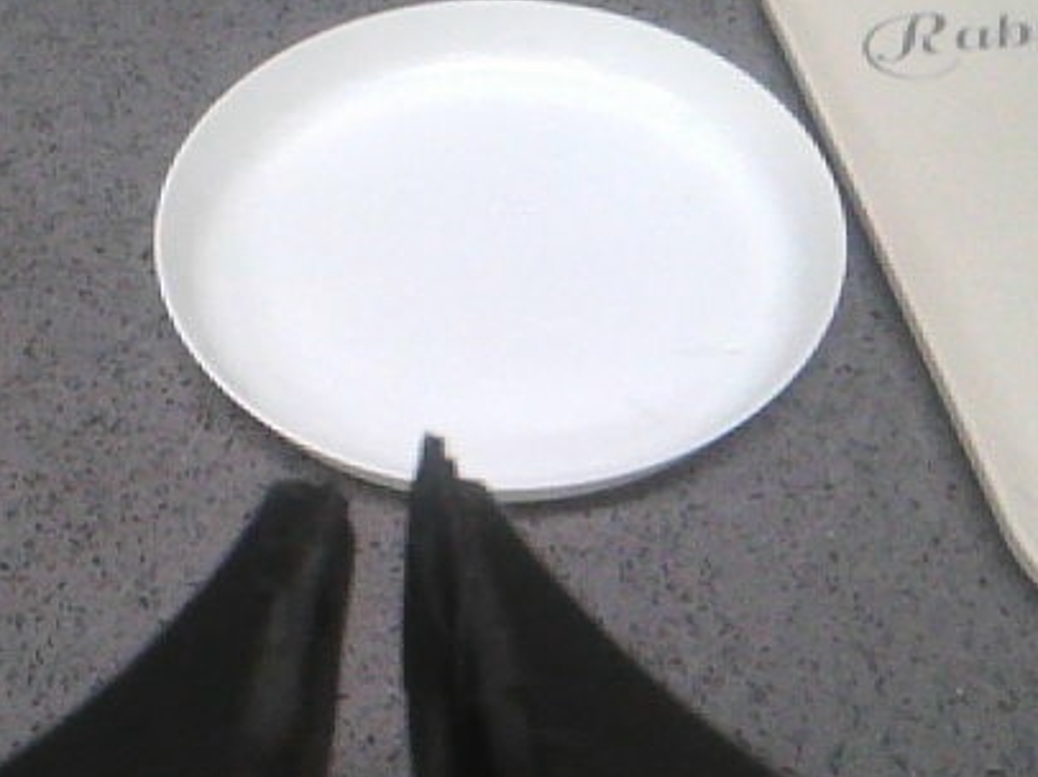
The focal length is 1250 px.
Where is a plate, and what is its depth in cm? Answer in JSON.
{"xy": [527, 233], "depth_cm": 36.4}
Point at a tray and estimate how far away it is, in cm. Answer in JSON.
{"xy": [1000, 62], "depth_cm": 39.5}
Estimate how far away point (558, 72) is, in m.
0.404
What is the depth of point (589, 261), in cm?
35.5
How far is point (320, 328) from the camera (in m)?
0.342
